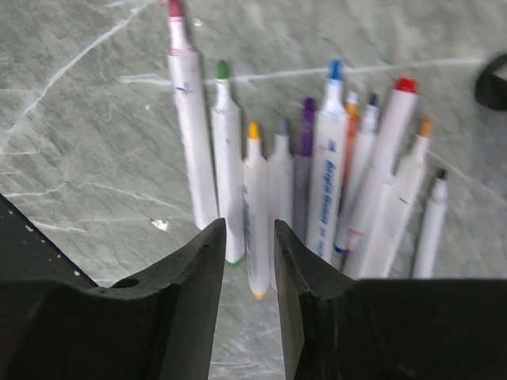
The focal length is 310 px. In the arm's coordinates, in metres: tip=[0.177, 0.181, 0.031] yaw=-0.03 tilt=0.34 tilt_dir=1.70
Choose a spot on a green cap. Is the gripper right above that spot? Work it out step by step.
Green cap: at (223, 69)
Going straight down, the gripper lands at: (250, 211)
Gap right in the picture: about -0.011 m
Gap up in the picture: about 0.068 m
Picture right, in the arm's axes = (cos(yaw), sin(yaw)) = (cos(-0.03), sin(-0.03)) = (1.000, -0.030)
Picture up, in the arm's axes = (-sin(yaw), cos(yaw)) = (0.030, 1.000)
Move = gap right * picture right + gap up * picture up = -0.011 * (1.000, -0.030) + 0.068 * (0.030, 1.000) = (-0.009, 0.068) m
New position = tip + move = (0.177, 0.181) + (-0.009, 0.068) = (0.168, 0.249) m
Length of the move = sqrt((-0.009)^2 + 0.068^2) = 0.069 m
Lined up (within 0.02 m)? 0.069 >= 0.02, so no
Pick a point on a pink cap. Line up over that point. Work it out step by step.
Pink cap: at (407, 85)
Going straight down, the gripper lands at: (250, 211)
Gap right in the picture: about 0.065 m
Gap up in the picture: about 0.063 m
Picture right, in the arm's axes = (cos(yaw), sin(yaw)) = (cos(-0.03), sin(-0.03)) = (1.000, -0.030)
Picture up, in the arm's axes = (-sin(yaw), cos(yaw)) = (0.030, 1.000)
Move = gap right * picture right + gap up * picture up = 0.065 * (1.000, -0.030) + 0.063 * (0.030, 1.000) = (0.067, 0.061) m
New position = tip + move = (0.177, 0.181) + (0.067, 0.061) = (0.244, 0.242) m
Length of the move = sqrt(0.067^2 + 0.061^2) = 0.091 m
Lined up already (within 0.02 m)? 0.091 >= 0.02, so no
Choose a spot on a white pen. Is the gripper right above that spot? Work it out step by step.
White pen: at (184, 57)
Going straight down, the gripper lands at: (250, 211)
Gap right in the picture: about -0.026 m
Gap up in the picture: about 0.073 m
Picture right, in the arm's axes = (cos(yaw), sin(yaw)) = (cos(-0.03), sin(-0.03)) = (1.000, -0.030)
Picture up, in the arm's axes = (-sin(yaw), cos(yaw)) = (0.030, 1.000)
Move = gap right * picture right + gap up * picture up = -0.026 * (1.000, -0.030) + 0.073 * (0.030, 1.000) = (-0.024, 0.074) m
New position = tip + move = (0.177, 0.181) + (-0.024, 0.074) = (0.153, 0.255) m
Length of the move = sqrt((-0.024)^2 + 0.074^2) = 0.078 m
Lined up (within 0.02 m)? 0.078 >= 0.02, so no
